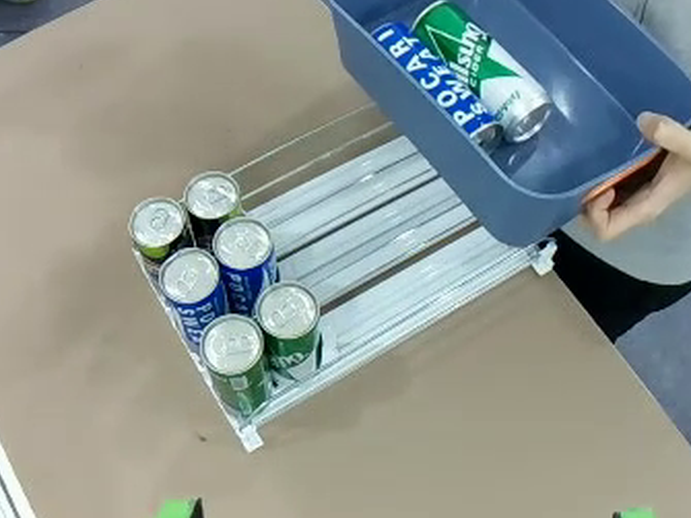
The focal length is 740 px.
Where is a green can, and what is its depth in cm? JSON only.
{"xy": [234, 339], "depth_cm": 59.1}
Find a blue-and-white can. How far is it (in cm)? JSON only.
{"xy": [242, 244], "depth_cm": 62.6}
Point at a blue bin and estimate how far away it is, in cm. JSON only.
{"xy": [605, 71], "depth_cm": 61.0}
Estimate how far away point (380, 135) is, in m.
0.856
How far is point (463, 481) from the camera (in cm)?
70.2
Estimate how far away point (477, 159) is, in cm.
52.4
